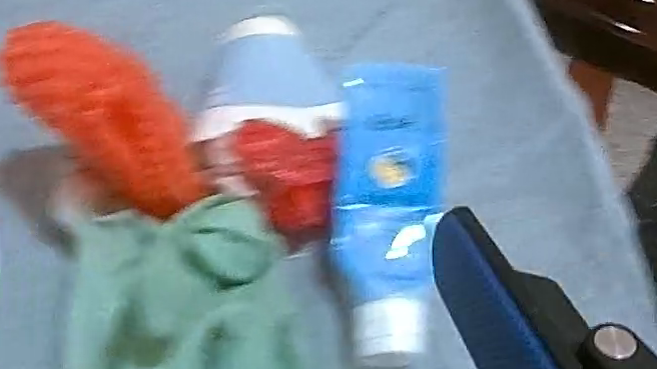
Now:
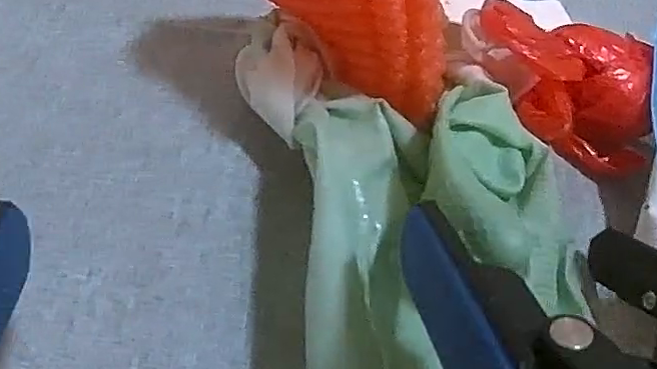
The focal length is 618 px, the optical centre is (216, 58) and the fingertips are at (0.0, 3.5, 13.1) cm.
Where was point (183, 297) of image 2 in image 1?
[12, 356]
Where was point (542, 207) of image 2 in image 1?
[264, 290]
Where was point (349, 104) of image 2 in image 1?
[113, 218]
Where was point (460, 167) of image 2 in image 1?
[194, 262]
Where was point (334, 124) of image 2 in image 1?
[96, 234]
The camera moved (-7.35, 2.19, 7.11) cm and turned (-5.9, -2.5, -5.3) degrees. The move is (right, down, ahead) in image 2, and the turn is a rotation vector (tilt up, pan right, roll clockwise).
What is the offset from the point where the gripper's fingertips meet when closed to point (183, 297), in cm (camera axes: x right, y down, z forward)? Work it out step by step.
Same point in image 1: (12, 356)
Lens distortion: too large to triangulate
Depth ≈ 16.5 cm
Right of the camera ≈ -0.9 cm
Down from the camera ≈ 6.8 cm
Offset = (right, down, depth) − fingertips = (-0.9, 6.8, 16.5) − (0.0, 3.5, 13.1) = (-0.9, 3.3, 3.4) cm
Between the fingers? no
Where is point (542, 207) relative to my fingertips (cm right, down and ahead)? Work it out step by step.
Same point in image 1: (264, 290)
Lens distortion: too large to triangulate
Depth ≈ 15.7 cm
Right of the camera ≈ 9.4 cm
Down from the camera ≈ 4.3 cm
Offset = (right, down, depth) − fingertips = (9.4, 4.3, 15.7) − (0.0, 3.5, 13.1) = (9.4, 0.8, 2.6) cm
Between the fingers? no
